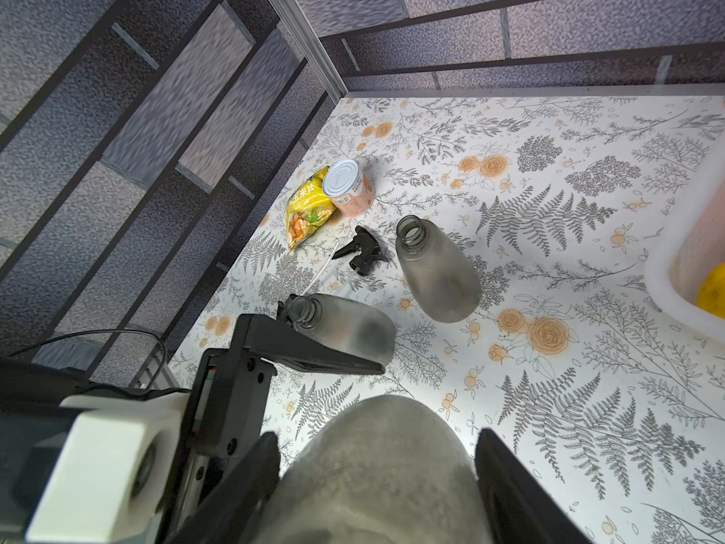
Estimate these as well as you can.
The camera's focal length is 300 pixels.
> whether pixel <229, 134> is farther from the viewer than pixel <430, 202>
yes
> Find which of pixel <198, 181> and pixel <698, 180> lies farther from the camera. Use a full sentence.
In terms of distance to the camera, between pixel <198, 181> and pixel <698, 180> the larger belongs to pixel <198, 181>.
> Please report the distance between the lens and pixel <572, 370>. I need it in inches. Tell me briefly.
The depth of pixel <572, 370> is 12.0 inches.
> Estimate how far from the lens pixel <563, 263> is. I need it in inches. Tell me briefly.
Pixel <563, 263> has a depth from the camera of 13.8 inches.
